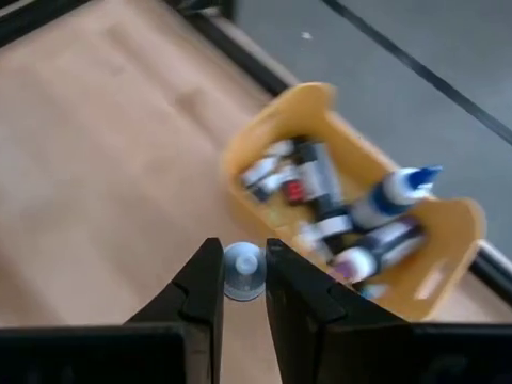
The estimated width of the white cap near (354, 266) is three centimetres.
